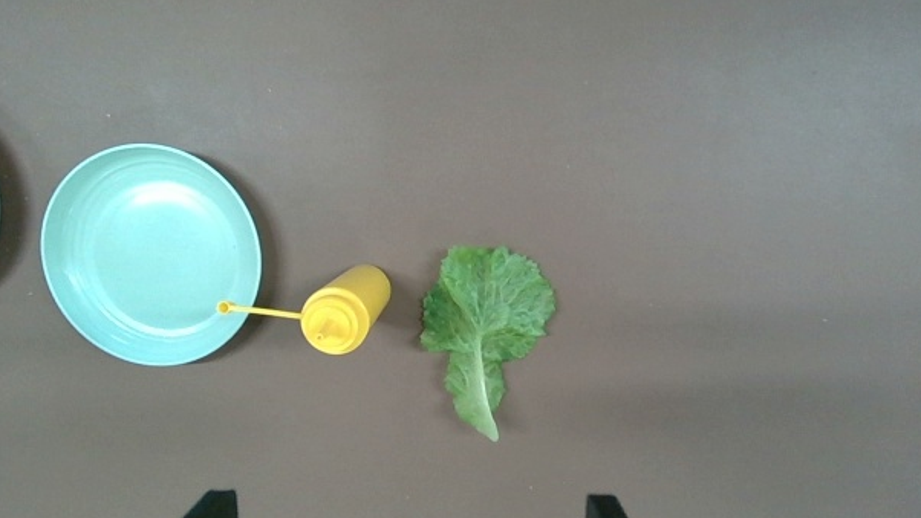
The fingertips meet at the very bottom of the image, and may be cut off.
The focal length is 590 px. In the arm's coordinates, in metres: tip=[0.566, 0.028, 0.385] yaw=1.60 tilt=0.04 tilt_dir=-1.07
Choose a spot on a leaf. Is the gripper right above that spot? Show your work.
Leaf: pixel (487, 314)
Where the gripper would land: (455, 304)
Offset right in the image ~ 0.028 m
Offset up in the image ~ -0.009 m
Image right, in the arm's axes = (cos(yaw), sin(yaw)) = (cos(1.60), sin(1.60)) = (-0.029, 1.000)
Image up, in the arm's axes = (-sin(yaw), cos(yaw)) = (-1.000, -0.029)
Move = offset right * image right + offset up * image up = 0.028 * (-0.029, 1.000) + (-0.009) * (-1.000, -0.029) = (0.008, 0.028) m
Target = tip + move = (0.566, 0.028) + (0.008, 0.028) = (0.574, 0.056) m
Distance to move = sqrt(0.008**2 + 0.028**2) = 0.029 m
Lined up (within 0.02 m)? 0.029 >= 0.02, so no
